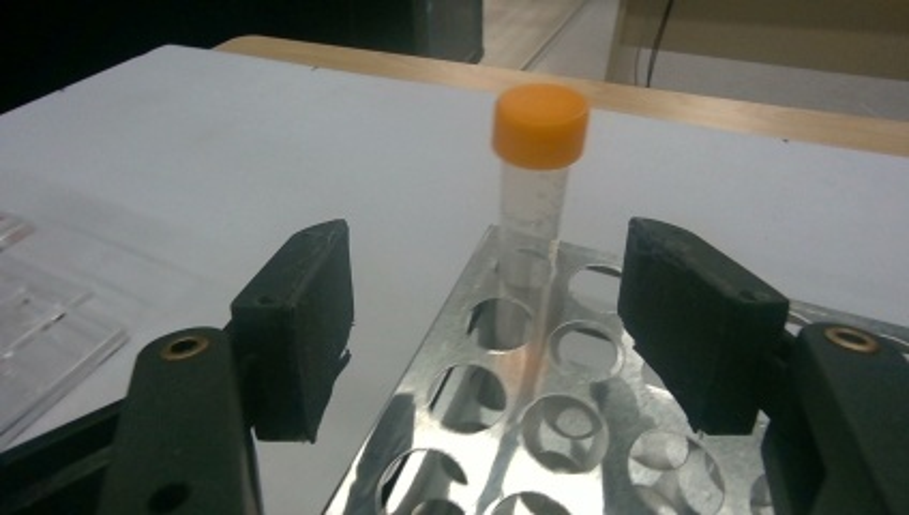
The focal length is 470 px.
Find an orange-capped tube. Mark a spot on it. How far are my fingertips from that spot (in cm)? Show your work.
Where the fingertips would meet: pixel (491, 284), depth ~ 11.2 cm
Orange-capped tube: pixel (541, 110), depth ~ 10.0 cm
Ahead = object depth - fingertip depth = 10.0 - 11.2 = -1.2 cm
Right of the fingertips ~ 1.0 cm
Down from the fingertips ~ -3.8 cm
Total distance = sqrt(ahead**2 + right**2 + down**2) = sqrt((-1.2)**2 + 1.0**2 + (-3.8)**2) = 4.1 cm
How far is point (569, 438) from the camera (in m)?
0.102
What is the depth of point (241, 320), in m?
0.070
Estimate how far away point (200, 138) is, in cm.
35.8
